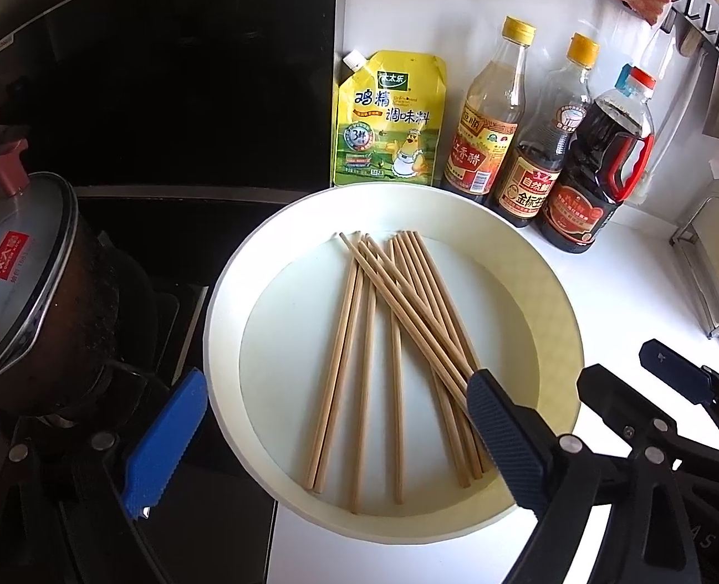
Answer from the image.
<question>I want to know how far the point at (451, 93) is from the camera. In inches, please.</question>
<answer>13.3 inches.</answer>
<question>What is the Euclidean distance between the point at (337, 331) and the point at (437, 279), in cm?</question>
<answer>10.7 centimetres.</answer>
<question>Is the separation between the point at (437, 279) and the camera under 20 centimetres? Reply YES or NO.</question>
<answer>NO.</answer>
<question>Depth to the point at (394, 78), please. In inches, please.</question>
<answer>13.0 inches.</answer>
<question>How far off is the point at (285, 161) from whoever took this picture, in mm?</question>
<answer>349 millimetres.</answer>
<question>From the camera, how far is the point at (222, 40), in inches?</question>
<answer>9.0 inches.</answer>
